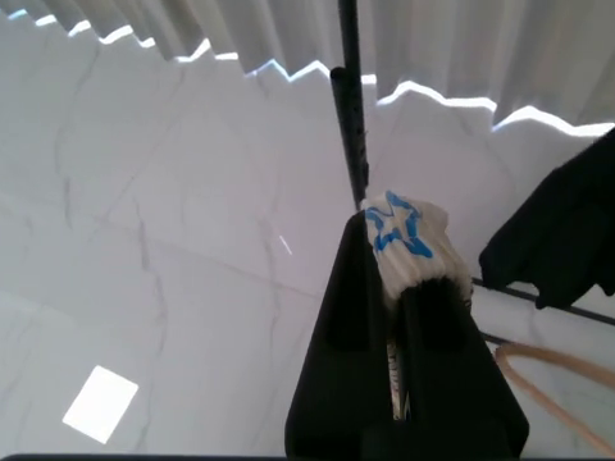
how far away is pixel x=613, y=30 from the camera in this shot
0.92m
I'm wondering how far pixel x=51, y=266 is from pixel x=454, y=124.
1.34m
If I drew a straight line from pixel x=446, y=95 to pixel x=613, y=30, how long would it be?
0.47m
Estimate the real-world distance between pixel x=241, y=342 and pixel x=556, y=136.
1.12m
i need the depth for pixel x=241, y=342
1.14m
